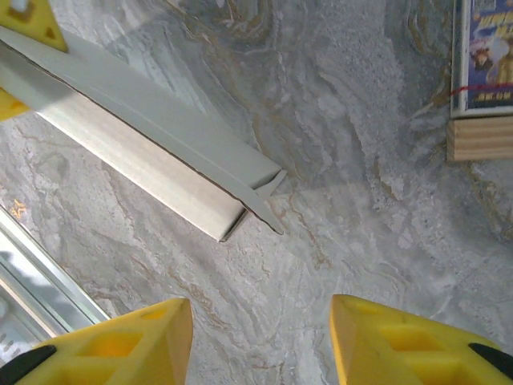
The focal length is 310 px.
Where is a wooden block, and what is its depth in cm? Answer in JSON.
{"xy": [480, 139], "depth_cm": 22.3}
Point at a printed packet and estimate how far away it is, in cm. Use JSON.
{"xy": [485, 52], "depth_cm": 21.4}
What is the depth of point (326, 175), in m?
0.26
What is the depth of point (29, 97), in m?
0.15
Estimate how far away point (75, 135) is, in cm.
14.8
